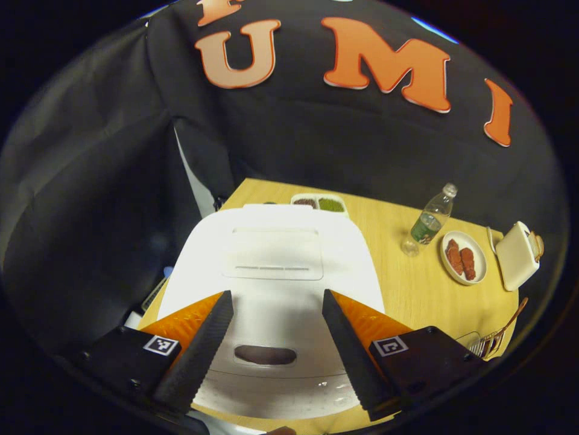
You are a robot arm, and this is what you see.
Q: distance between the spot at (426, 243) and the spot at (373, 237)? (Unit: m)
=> 0.138 metres
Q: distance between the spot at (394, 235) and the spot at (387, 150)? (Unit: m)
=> 0.262 metres
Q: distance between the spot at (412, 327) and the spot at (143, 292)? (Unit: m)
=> 1.045 metres
